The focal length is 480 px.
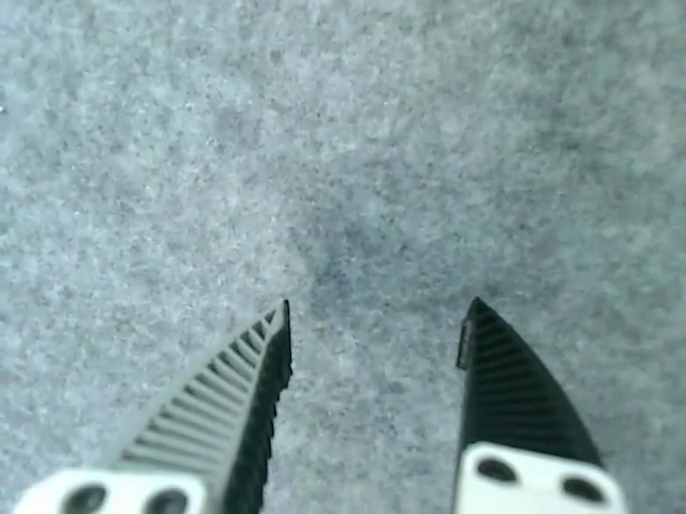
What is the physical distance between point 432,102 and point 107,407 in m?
0.124

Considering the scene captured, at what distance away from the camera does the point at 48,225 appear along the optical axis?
0.131 m

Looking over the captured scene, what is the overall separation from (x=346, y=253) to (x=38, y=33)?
0.306 feet

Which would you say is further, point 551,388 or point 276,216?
point 276,216

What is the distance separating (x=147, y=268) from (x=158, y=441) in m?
0.062

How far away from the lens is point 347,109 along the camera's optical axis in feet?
0.378

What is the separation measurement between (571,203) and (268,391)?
0.268ft

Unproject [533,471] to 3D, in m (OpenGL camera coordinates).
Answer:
(0.029, -0.032, -0.074)

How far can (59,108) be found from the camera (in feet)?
0.402

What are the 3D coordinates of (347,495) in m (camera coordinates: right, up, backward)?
(0.003, -0.069, -0.142)

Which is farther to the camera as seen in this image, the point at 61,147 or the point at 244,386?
the point at 61,147

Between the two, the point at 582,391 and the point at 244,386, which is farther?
the point at 582,391

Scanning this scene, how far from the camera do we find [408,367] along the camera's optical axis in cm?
13.0

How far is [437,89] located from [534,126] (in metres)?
0.024

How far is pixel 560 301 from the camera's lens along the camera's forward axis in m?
0.120

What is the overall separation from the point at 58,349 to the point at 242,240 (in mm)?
66

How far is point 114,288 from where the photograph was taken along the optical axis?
0.439 feet

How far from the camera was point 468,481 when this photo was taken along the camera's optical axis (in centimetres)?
7.2

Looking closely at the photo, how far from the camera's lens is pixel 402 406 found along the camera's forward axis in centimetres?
13.3

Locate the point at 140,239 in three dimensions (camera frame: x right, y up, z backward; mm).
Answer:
(-53, 5, -129)

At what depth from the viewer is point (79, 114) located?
0.401 feet
